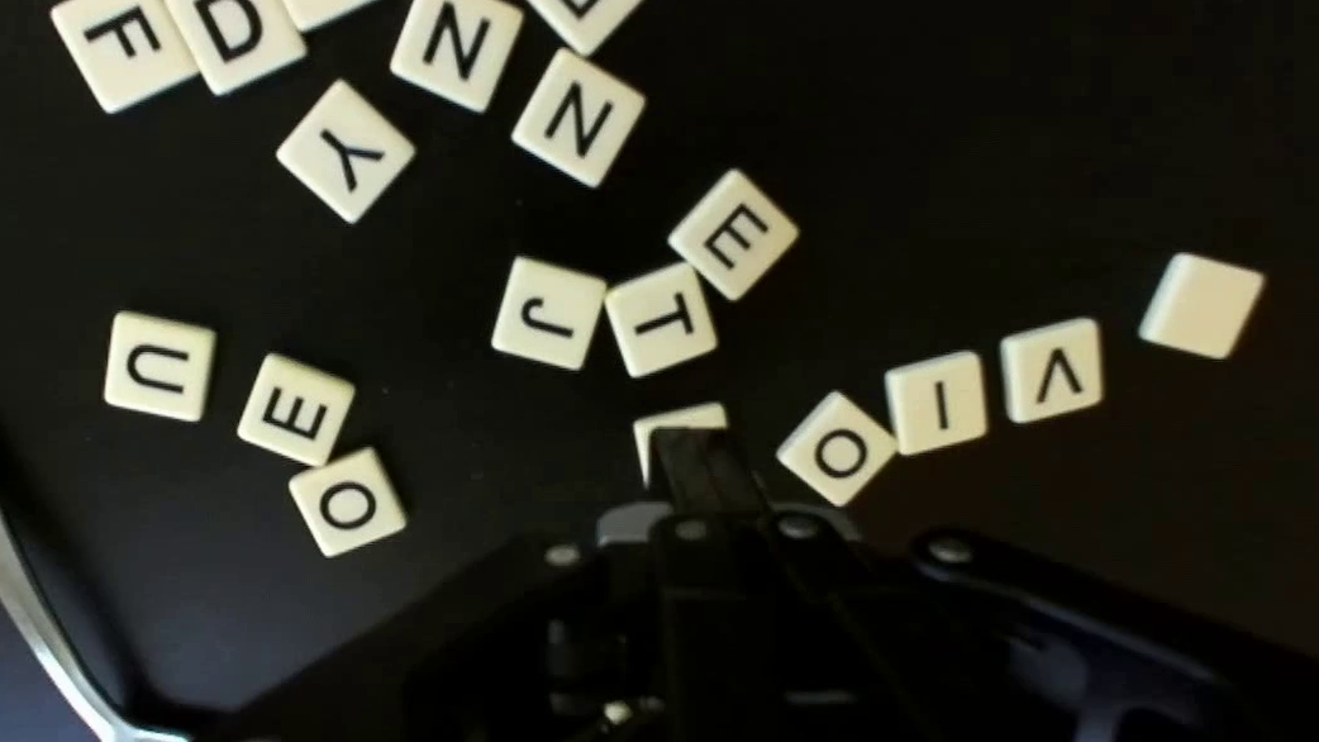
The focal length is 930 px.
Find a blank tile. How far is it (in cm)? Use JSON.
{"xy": [1203, 307], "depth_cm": 19.2}
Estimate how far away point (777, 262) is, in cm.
18.4
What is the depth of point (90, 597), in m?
0.198
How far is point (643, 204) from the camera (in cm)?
17.9
